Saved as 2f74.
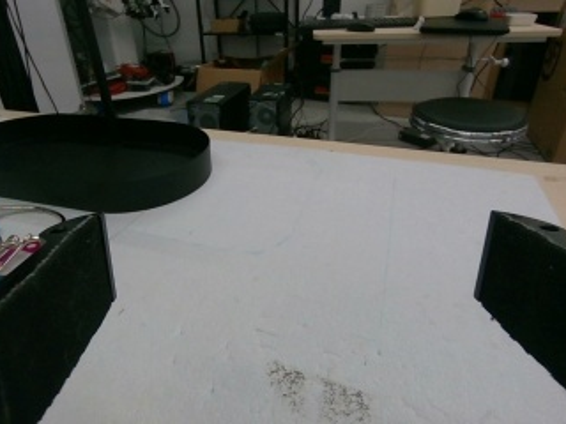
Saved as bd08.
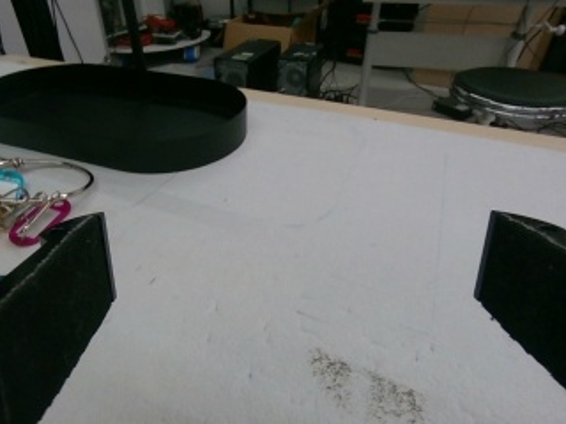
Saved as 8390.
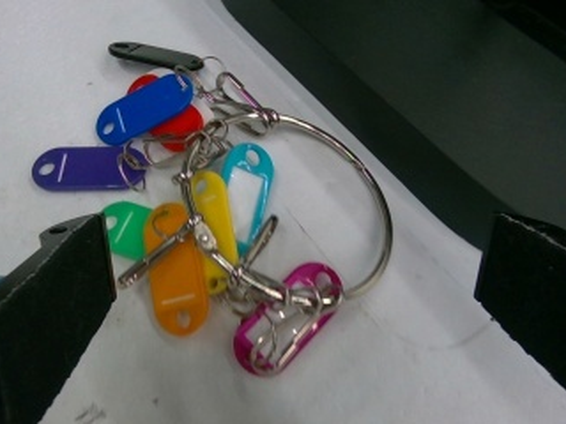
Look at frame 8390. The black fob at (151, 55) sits 18.2 centimeters from the camera.
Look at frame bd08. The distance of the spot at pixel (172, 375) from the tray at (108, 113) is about 32.3 centimeters.
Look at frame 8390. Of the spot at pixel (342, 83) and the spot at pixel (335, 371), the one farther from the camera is the spot at pixel (342, 83).
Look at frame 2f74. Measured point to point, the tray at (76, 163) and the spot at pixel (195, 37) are 291.3 centimeters apart.
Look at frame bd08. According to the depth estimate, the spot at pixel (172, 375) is 17.1 centimeters from the camera.
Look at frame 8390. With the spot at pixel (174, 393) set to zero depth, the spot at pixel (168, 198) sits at 3.1 centimeters.
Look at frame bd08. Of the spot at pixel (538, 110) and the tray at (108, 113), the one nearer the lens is the tray at (108, 113).
